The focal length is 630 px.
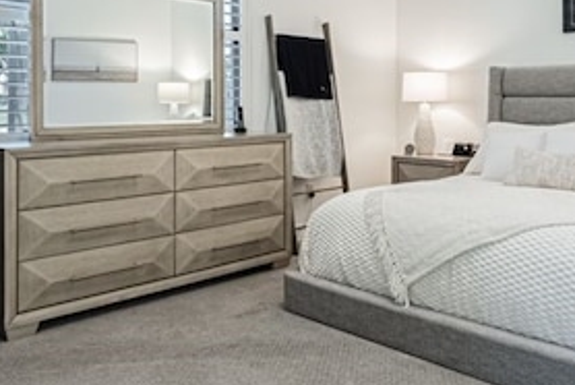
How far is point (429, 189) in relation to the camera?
127 inches

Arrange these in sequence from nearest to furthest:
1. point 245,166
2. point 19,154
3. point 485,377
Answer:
1. point 485,377
2. point 19,154
3. point 245,166

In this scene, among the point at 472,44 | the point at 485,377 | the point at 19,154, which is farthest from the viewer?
the point at 472,44

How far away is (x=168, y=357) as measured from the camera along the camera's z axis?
295cm

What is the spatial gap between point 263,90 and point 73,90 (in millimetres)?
1353

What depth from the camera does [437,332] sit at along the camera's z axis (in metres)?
2.59

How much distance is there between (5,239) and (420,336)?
190 cm

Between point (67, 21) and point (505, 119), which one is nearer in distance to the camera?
point (67, 21)

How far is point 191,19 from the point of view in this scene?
156 inches

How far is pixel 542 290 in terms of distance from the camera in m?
2.23

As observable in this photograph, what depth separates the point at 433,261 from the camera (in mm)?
2619

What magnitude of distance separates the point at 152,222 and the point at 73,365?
878 mm

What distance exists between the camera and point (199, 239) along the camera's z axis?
380 centimetres

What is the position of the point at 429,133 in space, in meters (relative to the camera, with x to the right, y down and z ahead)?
(1.11, -0.46, 4.79)

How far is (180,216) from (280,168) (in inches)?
28.9

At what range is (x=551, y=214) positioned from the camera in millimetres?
2445

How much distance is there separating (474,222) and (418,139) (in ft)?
7.80

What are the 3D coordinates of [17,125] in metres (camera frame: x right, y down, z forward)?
(-1.38, -0.38, 3.62)

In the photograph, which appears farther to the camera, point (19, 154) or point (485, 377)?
point (19, 154)

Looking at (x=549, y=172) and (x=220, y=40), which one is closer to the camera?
(x=549, y=172)

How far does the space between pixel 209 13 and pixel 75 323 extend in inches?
75.8

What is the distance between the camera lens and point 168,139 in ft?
11.9

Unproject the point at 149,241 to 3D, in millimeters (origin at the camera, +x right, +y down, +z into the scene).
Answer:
(-699, 238, 3613)
